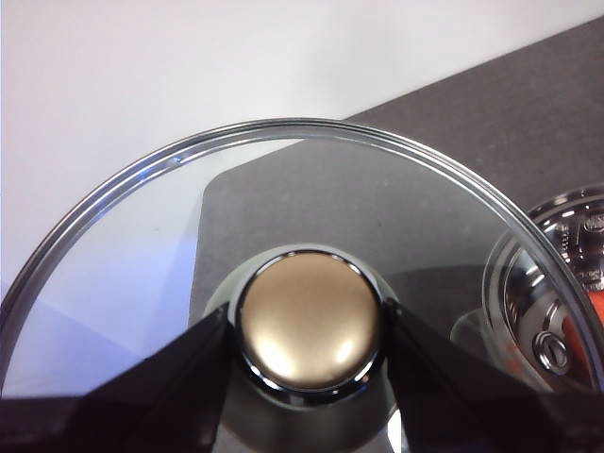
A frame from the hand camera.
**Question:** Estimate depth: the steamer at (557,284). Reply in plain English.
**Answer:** Estimated at 153 mm.

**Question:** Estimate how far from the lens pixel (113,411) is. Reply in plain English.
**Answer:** Roughly 65 mm.

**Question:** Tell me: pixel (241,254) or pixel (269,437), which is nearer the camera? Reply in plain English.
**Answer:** The nearer one is pixel (269,437).

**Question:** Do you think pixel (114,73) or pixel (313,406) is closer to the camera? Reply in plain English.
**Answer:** Pixel (313,406) is in front.

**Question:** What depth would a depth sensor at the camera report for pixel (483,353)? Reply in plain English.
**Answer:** Its depth is about 392 mm.

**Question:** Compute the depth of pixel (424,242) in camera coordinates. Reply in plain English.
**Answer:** It's roughly 619 mm from the lens.

